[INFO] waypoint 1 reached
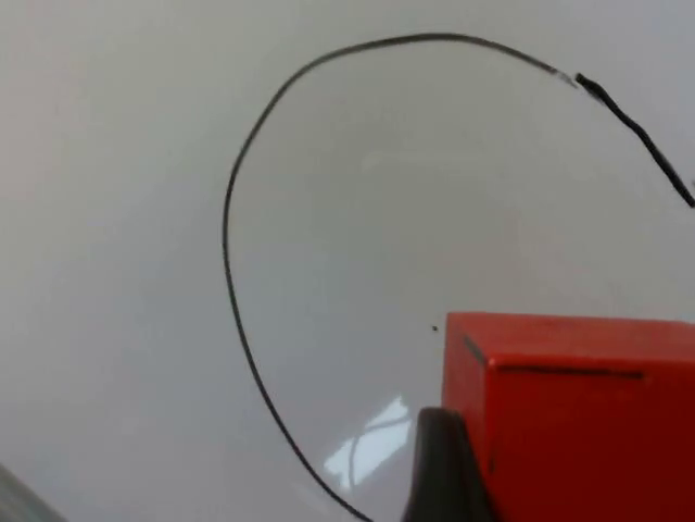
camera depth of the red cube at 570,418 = 9.1 cm
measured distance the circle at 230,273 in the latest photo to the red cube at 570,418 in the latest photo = 11.4 cm
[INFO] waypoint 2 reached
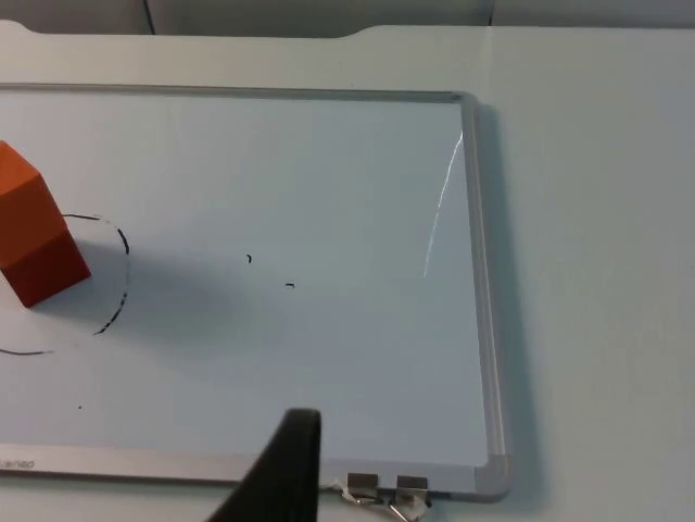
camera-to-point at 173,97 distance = 63.6 cm
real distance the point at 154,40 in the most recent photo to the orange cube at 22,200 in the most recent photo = 36.9 cm
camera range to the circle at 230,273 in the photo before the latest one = 18.4 cm
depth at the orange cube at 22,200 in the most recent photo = 41.2 cm
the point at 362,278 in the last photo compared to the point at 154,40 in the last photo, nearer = the point at 362,278 in the last photo
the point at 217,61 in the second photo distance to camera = 68.8 cm
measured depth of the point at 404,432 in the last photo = 40.6 cm
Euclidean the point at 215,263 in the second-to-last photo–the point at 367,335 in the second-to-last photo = 4.7 cm
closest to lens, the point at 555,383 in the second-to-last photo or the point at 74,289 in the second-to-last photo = the point at 555,383 in the second-to-last photo
